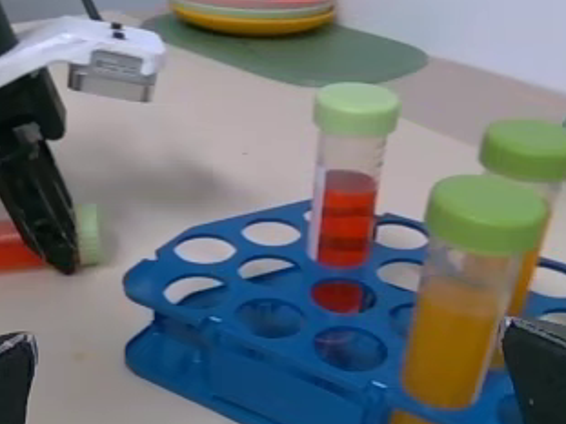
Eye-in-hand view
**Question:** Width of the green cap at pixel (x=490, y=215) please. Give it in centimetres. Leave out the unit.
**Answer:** 3.2

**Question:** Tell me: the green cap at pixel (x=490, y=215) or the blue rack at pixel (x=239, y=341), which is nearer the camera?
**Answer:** green cap

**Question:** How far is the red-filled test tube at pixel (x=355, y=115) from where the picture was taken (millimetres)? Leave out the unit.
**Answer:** 278

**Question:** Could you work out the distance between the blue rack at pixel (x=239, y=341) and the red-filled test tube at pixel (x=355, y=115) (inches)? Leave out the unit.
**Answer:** 3.9

